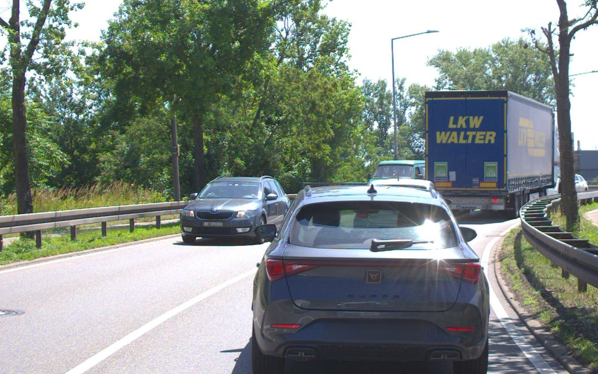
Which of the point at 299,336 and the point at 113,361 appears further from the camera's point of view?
the point at 113,361

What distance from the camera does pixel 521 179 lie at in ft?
133

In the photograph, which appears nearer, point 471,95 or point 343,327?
point 343,327

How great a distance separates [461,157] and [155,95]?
9576 mm

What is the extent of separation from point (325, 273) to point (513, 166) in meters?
31.6

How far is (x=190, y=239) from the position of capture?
28965 millimetres

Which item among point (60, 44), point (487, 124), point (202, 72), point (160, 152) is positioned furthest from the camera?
point (160, 152)

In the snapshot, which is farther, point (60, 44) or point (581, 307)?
point (60, 44)

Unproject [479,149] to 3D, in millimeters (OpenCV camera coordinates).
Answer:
(5548, -1139, 40178)

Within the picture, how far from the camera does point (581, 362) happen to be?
1041 cm

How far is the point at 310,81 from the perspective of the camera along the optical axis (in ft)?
188

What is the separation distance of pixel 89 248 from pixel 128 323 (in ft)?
37.1

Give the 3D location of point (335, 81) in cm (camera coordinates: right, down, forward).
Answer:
(148, -425, 5310)

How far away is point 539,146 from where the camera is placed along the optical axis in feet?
149

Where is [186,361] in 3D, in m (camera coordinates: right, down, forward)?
(-0.93, 1.43, 10.82)

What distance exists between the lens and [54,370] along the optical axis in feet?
33.4

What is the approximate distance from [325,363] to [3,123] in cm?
3314

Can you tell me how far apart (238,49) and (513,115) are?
28.4ft

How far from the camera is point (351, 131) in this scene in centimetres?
5884

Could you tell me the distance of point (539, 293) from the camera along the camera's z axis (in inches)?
622

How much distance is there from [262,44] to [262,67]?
5.01ft

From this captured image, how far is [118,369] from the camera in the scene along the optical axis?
10228 mm

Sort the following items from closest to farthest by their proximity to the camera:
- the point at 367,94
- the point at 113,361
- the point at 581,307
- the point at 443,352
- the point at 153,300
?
the point at 443,352
the point at 113,361
the point at 581,307
the point at 153,300
the point at 367,94
